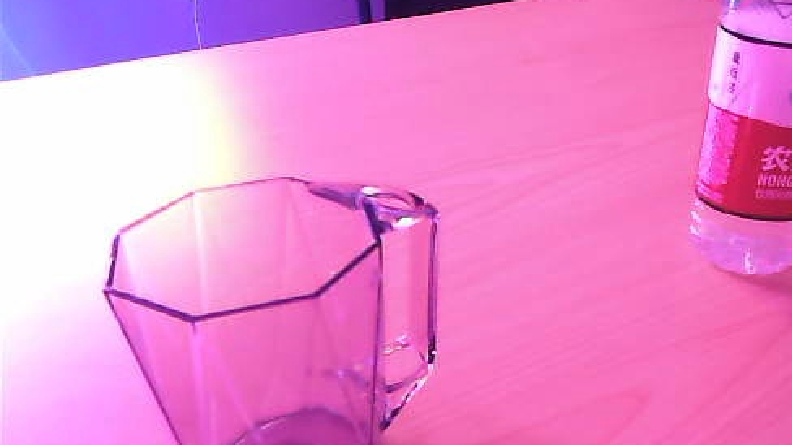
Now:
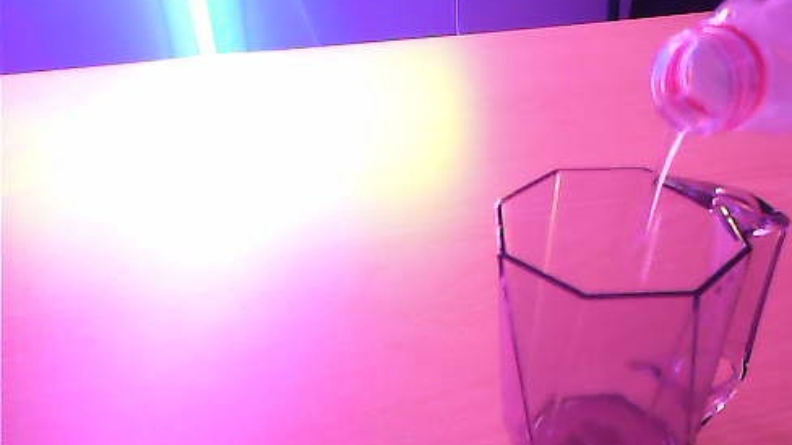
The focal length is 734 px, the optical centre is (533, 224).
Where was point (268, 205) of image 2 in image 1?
out of view
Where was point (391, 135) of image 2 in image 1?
[78, 171]
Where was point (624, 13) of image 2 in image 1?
[377, 16]
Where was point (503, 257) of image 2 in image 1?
[111, 293]
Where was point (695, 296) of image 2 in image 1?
[315, 298]
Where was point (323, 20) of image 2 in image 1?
[38, 49]
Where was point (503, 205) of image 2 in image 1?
[122, 238]
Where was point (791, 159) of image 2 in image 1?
[505, 148]
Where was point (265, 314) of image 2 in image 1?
out of view
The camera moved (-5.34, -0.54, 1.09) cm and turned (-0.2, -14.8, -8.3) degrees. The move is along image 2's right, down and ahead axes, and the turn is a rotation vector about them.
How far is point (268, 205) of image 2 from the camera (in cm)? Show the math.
Match in image 1: out of view, so can't triangulate
Estimated depth ≈ 44.3 cm
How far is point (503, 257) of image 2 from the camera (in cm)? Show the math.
Match in image 1: (111, 293)
Lens distortion: small
Corrected for the turn = (111, 293) rotated by (0.2, 14.8, 8.3) degrees = (330, 241)
Disparity in x = 330 - 503 = -173 px
Pixels from centre = 330 - 533 = -203 px
Depth = (focal length × move right - pixels from centre × move ahead) / disparity = (734 × (-5.34) - (-203) × 1.09) / (-173) = (-3919.56 - (-221.27)) / (-173) = -3698.29 / (-173) = 21.4 cm
